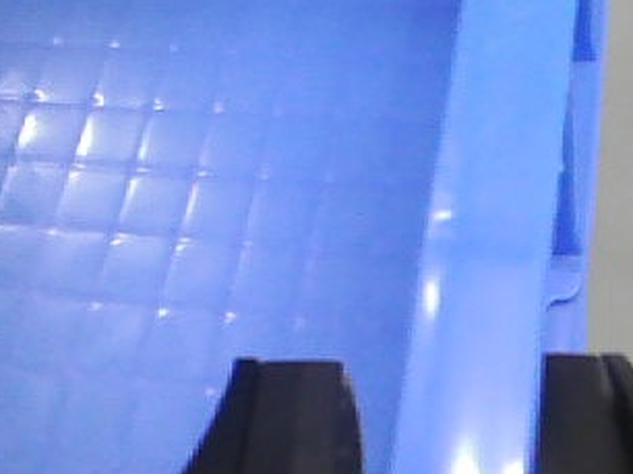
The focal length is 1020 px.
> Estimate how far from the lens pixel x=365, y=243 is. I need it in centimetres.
About 30.1 centimetres
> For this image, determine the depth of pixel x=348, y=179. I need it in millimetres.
About 317 millimetres
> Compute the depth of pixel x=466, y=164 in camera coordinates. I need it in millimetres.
About 143 millimetres
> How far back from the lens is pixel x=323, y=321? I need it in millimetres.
About 277 millimetres
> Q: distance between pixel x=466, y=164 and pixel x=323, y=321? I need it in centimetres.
About 13.9 centimetres
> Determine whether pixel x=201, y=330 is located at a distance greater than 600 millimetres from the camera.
No
